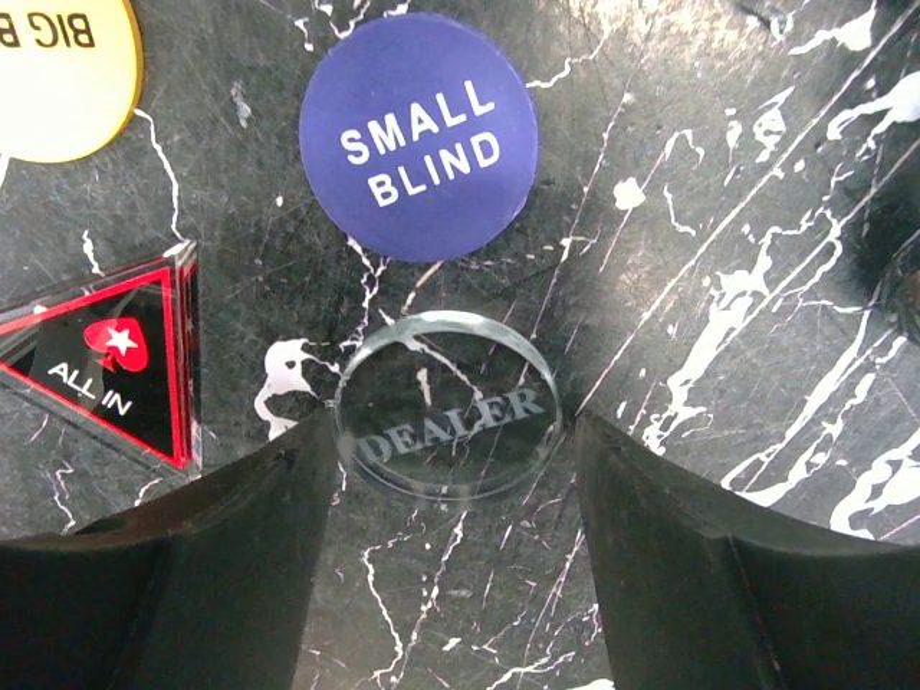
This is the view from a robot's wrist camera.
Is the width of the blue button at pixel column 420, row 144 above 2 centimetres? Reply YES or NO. YES
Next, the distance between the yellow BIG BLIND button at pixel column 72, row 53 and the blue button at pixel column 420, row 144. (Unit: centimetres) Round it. Roughly 7 centimetres.
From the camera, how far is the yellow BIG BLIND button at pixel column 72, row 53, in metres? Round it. About 0.10 metres from the camera.
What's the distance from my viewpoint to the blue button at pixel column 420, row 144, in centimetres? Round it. Maybe 11 centimetres.
